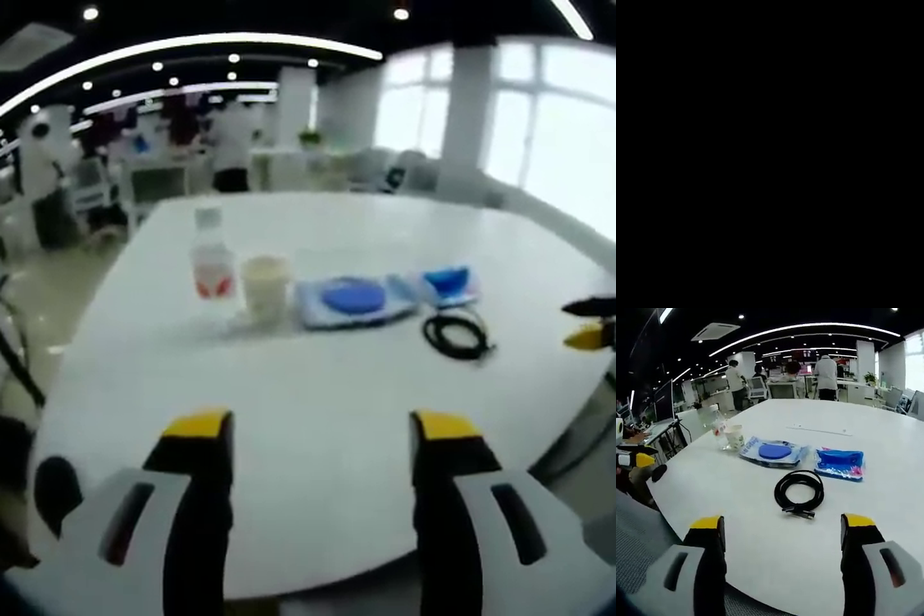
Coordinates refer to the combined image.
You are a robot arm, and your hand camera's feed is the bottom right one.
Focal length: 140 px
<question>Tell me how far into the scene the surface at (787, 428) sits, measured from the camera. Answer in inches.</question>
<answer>About 22.6 inches.</answer>
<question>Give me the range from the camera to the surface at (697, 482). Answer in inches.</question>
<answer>The surface at (697, 482) sits about 14.8 inches away.</answer>
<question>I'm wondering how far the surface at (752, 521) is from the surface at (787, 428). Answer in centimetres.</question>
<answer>The distance is about 43.4 centimetres.</answer>
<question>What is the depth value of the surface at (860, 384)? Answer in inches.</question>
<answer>Around 82.8 inches.</answer>
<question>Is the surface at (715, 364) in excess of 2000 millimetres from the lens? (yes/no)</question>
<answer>Yes.</answer>
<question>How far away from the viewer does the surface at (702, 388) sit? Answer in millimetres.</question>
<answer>It's 5000 millimetres away.</answer>
